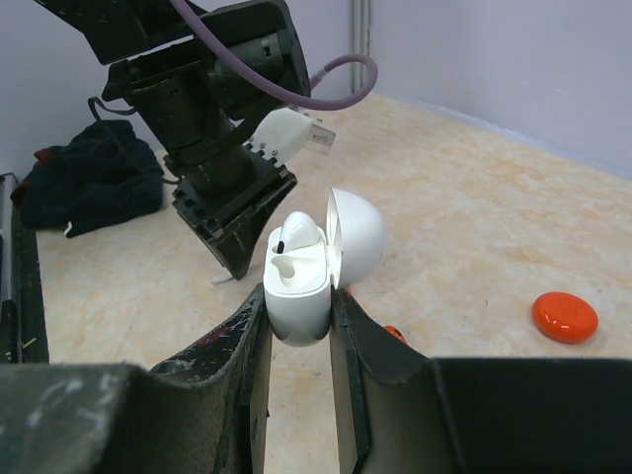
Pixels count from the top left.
**Which is further off, the point at column 214, row 310 or the point at column 175, row 226?
(A) the point at column 214, row 310
(B) the point at column 175, row 226**
(B) the point at column 175, row 226

**Which one is closer up, the point at column 435, row 58 or the point at column 541, row 178?
(A) the point at column 541, row 178
(B) the point at column 435, row 58**
(A) the point at column 541, row 178

**The point at column 296, row 395 vs the point at column 35, row 319, which is nearer the lens?
(A) the point at column 296, row 395
(B) the point at column 35, row 319**
(A) the point at column 296, row 395

